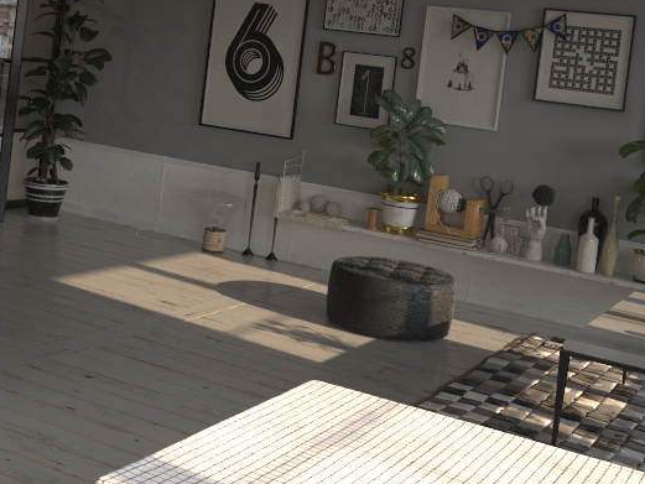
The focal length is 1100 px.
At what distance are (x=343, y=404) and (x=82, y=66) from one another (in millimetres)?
6416

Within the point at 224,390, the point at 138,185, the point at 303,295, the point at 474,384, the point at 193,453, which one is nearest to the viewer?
the point at 193,453

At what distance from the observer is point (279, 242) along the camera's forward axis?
26.8ft

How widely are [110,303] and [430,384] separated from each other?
1.86 meters

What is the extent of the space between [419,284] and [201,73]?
300 cm

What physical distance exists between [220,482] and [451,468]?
1.52 feet

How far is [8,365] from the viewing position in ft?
16.0

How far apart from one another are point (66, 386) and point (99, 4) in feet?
15.7

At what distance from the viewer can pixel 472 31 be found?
7344mm

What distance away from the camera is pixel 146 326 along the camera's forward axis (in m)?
5.83

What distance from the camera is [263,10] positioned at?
8.02 metres

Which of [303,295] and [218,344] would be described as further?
[303,295]

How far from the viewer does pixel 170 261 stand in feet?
24.8

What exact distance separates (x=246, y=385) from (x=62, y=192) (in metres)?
3.93

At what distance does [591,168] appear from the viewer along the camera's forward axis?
23.4 ft

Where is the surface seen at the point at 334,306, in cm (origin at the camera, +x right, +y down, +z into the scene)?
(7, 36, 637)

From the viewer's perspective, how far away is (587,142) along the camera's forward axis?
712cm

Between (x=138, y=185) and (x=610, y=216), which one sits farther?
(x=138, y=185)

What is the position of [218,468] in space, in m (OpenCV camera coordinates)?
(-0.18, 0.39, 1.97)

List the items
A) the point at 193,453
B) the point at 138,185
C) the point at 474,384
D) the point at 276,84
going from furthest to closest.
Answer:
the point at 138,185, the point at 276,84, the point at 474,384, the point at 193,453

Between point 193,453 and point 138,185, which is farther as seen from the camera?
point 138,185

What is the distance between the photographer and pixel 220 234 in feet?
26.4

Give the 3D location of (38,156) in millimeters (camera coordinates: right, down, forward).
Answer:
(-2219, -656, 8455)
